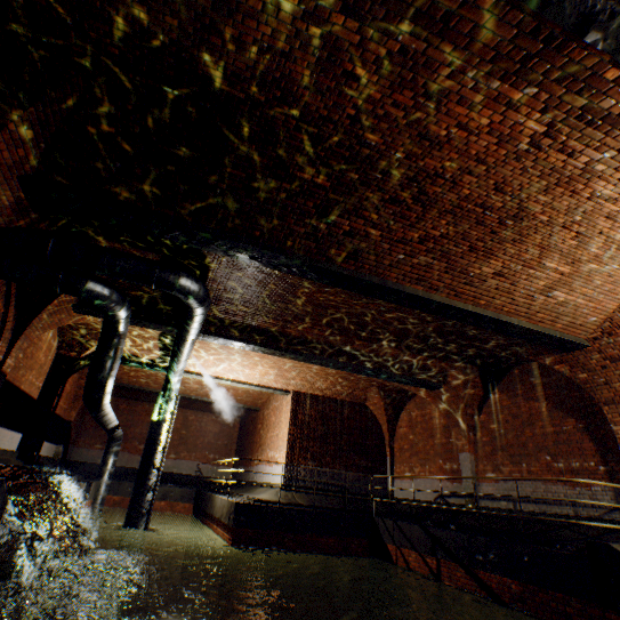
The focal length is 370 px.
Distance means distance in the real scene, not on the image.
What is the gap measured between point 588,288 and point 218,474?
2176cm

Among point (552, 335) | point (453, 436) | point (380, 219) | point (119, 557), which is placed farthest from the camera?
point (453, 436)

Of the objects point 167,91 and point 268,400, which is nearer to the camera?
point 167,91

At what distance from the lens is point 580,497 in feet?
31.5

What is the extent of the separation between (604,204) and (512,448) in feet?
27.7

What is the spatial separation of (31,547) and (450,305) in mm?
9797

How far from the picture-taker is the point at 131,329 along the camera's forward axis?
39.6 feet

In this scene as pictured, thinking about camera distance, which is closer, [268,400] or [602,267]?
[602,267]

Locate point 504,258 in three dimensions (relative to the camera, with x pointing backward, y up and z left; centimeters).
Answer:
(-695, 96, -356)

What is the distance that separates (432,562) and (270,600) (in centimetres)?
492

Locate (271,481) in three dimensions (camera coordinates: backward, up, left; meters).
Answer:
(-15.95, -7.41, 1.72)

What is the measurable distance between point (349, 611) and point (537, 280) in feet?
37.7

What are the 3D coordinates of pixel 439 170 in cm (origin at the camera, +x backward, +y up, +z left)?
(-529, 199, -183)

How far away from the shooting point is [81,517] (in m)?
13.1

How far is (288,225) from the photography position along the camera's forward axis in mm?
6270

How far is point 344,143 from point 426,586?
11.6 metres

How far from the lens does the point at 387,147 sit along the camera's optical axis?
4986 millimetres

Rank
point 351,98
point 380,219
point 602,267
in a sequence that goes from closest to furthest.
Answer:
point 351,98 < point 380,219 < point 602,267

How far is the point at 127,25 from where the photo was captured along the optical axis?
3.76 metres

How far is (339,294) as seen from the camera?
8.40 meters

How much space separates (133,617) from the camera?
15562 mm

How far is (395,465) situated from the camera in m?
16.5
